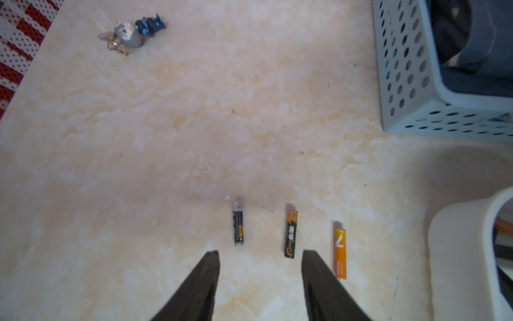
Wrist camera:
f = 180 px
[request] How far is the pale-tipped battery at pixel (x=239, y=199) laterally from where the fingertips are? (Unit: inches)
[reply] Looks like 1 in to the left.
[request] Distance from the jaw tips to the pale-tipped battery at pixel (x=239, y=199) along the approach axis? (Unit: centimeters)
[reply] 10 cm ahead.
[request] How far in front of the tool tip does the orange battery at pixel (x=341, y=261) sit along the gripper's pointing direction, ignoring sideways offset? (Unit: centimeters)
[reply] Around 5 cm forward.
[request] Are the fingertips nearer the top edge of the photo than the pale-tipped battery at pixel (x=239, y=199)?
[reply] No.
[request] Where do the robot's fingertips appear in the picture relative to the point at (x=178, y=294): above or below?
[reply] In the picture, the robot's fingertips are above the point at (x=178, y=294).
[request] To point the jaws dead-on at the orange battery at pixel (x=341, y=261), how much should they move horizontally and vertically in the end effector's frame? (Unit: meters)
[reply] Shift 0.08 m to the right and 0.08 m down.
